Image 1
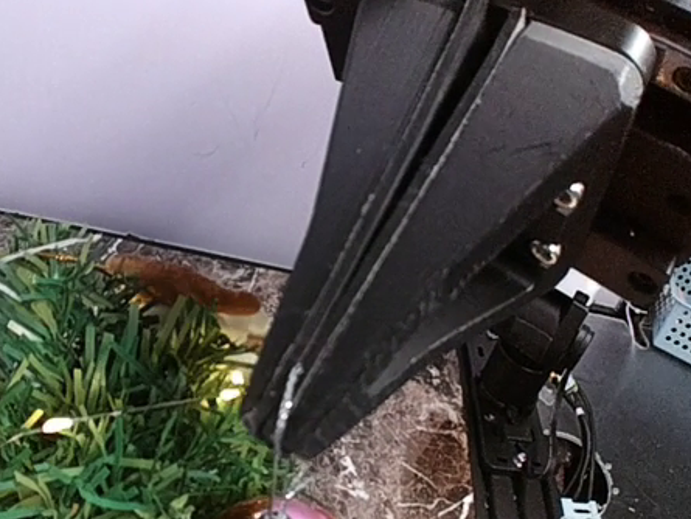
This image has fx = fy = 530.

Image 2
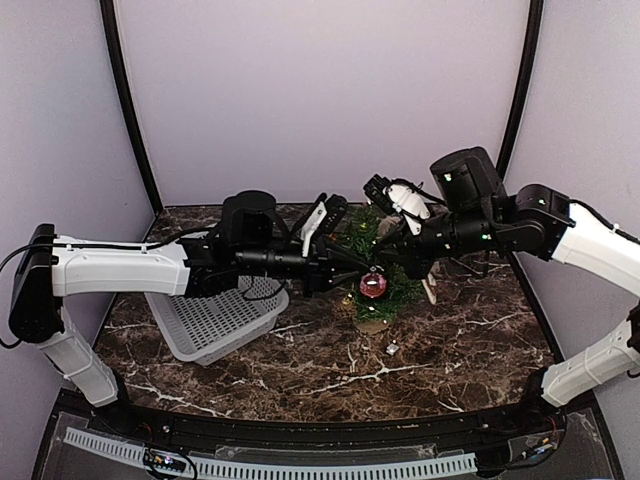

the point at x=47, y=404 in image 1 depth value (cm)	12
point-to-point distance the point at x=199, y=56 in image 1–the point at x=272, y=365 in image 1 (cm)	57
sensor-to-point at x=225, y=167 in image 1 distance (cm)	64
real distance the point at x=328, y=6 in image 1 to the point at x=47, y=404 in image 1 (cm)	12
